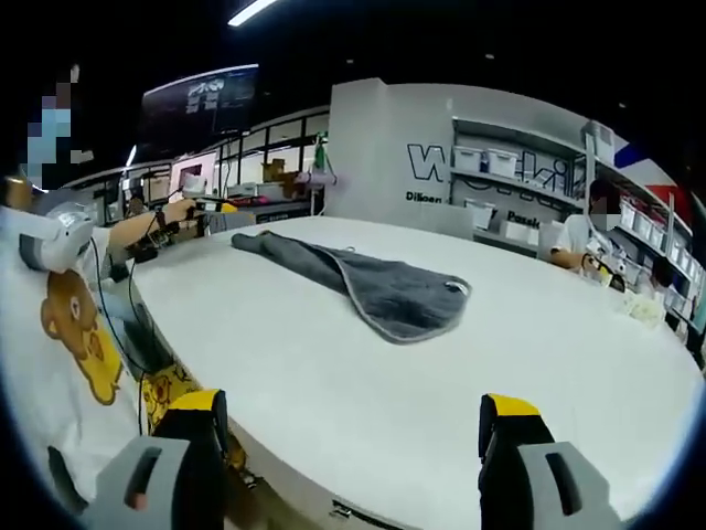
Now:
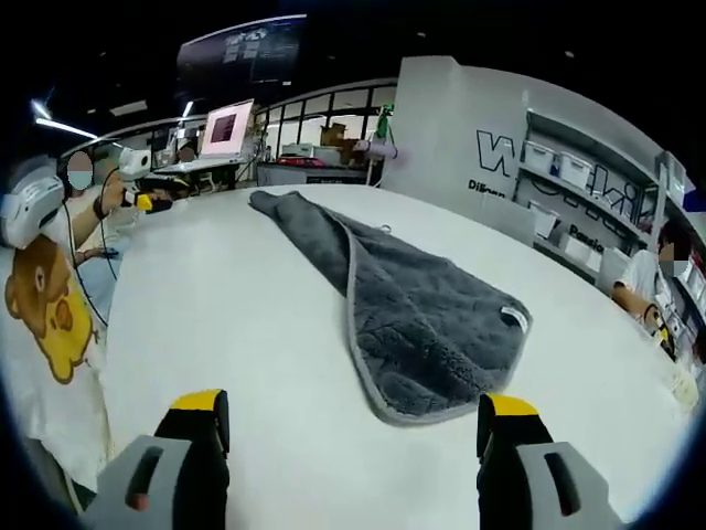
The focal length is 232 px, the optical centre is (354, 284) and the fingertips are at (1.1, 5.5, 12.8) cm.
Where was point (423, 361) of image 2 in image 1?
[405, 311]
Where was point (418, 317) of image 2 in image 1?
[396, 291]
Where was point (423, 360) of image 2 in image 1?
[405, 310]
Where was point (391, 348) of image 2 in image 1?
[386, 309]
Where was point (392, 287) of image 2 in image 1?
[373, 282]
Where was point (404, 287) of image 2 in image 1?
[380, 281]
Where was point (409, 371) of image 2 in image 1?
[399, 318]
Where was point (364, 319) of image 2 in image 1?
[365, 300]
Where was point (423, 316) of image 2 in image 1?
[398, 290]
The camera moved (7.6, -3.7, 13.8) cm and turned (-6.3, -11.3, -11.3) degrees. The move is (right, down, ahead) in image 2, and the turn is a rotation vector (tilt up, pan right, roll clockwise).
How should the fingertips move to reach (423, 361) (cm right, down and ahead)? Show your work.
In image 1: (405, 311)
Lens distortion: small
With the camera's turn undone = (405, 311) rotated by (6.3, 11.3, 11.3) degrees = (451, 301)
Parallax in y = 301 - 361 = -60 px
Pixels from centre = 301 - 284 = 17 px
Depth = (focal length * move down - pixels from centre * move ahead) / parallax = (232 * (-3.7) - 17 * 13.8) / (-60) = (-858.4 - 234.6) / (-60) = -1093 / (-60) = 18.2 cm
Right of the camera ≈ 5.7 cm
Down from the camera ≈ 6.5 cm
From the fingertips = (right, down, depth) - fingertips = (5.7, 6.5, 18.2) - (1.1, 5.5, 12.8) = (4.6, 1.0, 5.4) cm
Between the fingers? no
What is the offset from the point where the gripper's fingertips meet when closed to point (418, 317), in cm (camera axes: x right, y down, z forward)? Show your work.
In image 1: (396, 291)
Lens distortion: small
With the camera's turn undone = (396, 291) rotated by (6.3, 11.3, 11.3) degrees = (446, 278)
Parallax in y = 278 - 317 = -39 px
Pixels from centre = 278 - 284 = -6 px
Depth = (focal length * move down - pixels from centre * move ahead) / parallax = (232 * (-3.7) - (-6) * 13.8) / (-39) = (-858.4 - (-82.8)) / (-39) = -775.6 / (-39) = 19.9 cm
Right of the camera ≈ 5.7 cm
Down from the camera ≈ 3.0 cm
From the fingertips = (right, down, depth) - fingertips = (5.7, 3.0, 19.9) - (1.1, 5.5, 12.8) = (4.6, -2.5, 7.1) cm
Between the fingers? no
